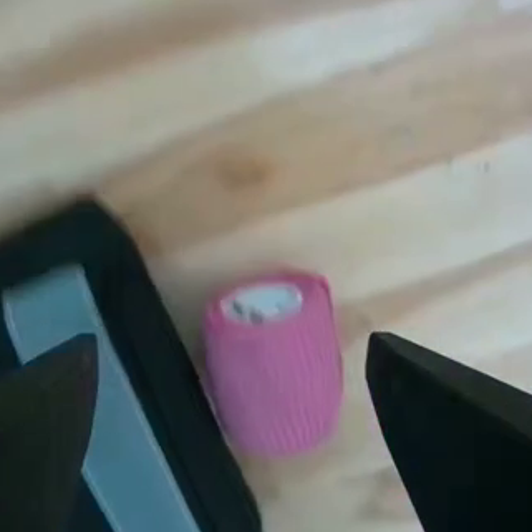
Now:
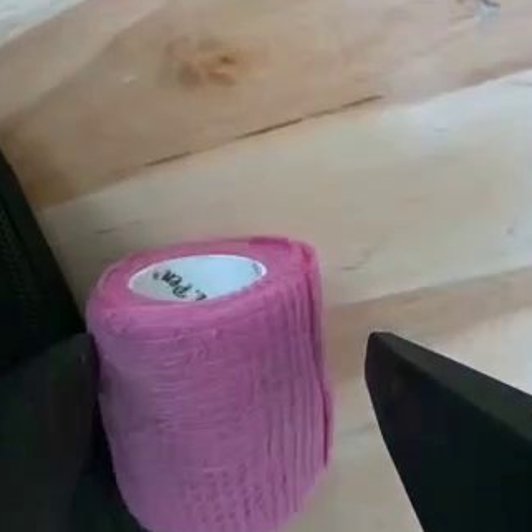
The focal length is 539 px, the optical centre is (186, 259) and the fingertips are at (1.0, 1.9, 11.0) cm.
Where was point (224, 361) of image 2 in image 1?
[285, 353]
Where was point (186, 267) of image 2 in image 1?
[252, 293]
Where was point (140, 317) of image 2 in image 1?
[237, 332]
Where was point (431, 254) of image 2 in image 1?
[384, 270]
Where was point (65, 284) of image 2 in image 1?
[165, 309]
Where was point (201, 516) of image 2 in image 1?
[282, 433]
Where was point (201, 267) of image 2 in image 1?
[261, 293]
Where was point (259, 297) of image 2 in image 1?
[301, 315]
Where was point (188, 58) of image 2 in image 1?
[236, 171]
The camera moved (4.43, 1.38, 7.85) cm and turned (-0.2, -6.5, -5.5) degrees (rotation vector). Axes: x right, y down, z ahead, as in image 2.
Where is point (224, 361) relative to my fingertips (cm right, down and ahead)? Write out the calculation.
In image 1: (285, 353)
Lens distortion: small
Corrected for the turn = (285, 353) rotated by (0.2, 6.5, 5.5) degrees = (340, 366)
Parallax in x = 340 - 224 = 116 px
Pixels from centre = 340 - 186 = 154 px
Depth = (focal length * move right - pixels from centre * move ahead) / parallax = (539 * 4.43 - 154 * 7.85) / 116 = (2387.77 - 1208.9) / 116 = 1178.87 / 116 = 10.2 cm
Right of the camera = (x - centre x) * depth / focal length = (224 - 186) * 10.2 / 539 = 0.7 cm
Down from the camera = (y - centre y) * depth / focal length = (361 - 259) * 10.2 / 539 = 1.9 cm
From the fingertips = (right, down, depth) - fingertips = (0.7, 1.9, 10.2) - (1.0, 1.9, 11.0) = (-0.3, 0.0, -0.8) cm
Is that point where the fingertips would close? yes
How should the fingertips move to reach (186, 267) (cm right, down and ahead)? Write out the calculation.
In image 1: (252, 293)
Lens distortion: small
Corrected for the turn = (252, 293) rotated by (0.2, 6.5, 5.5) degrees = (312, 301)
Parallax in x = 312 - 186 = 126 px
Pixels from centre = 312 - 186 = 126 px
Depth = (focal length * move right - pixels from centre * move ahead) / parallax = (539 * 4.43 - 126 * 7.85) / 126 = (2387.77 - 989.1) / 126 = 1398.67 / 126 = 11.1 cm
Right of the camera = (x - centre x) * depth / focal length = (186 - 186) * 11.1 / 539 = 0.0 cm
Down from the camera = (y - centre y) * depth / focal length = (267 - 259) * 11.1 / 539 = 0.2 cm
From the fingertips = (right, down, depth) - fingertips = (0.0, 0.2, 11.1) - (1.0, 1.9, 11.0) = (-1.0, -1.7, 0.1) cm
Is that point where the fingertips would close? maybe
